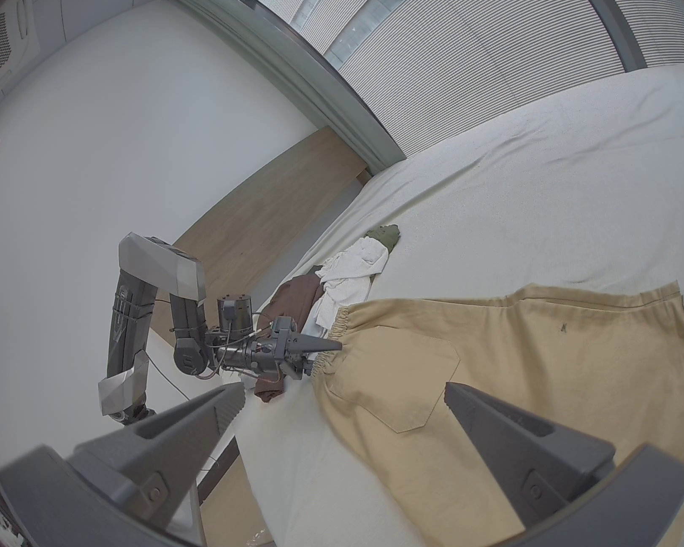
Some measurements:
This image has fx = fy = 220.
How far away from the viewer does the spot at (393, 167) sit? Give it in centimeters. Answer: That's 121.0 centimeters.
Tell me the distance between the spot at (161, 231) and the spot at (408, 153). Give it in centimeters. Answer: They're about 144.1 centimeters apart.
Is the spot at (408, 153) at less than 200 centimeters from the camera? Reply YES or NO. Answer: YES.
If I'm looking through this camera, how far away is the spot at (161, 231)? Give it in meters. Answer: I'd estimate 0.819 meters.
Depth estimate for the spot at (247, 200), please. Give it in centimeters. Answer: Somewhere near 99.2 centimeters.
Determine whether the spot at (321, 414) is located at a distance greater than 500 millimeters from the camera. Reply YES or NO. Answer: NO.
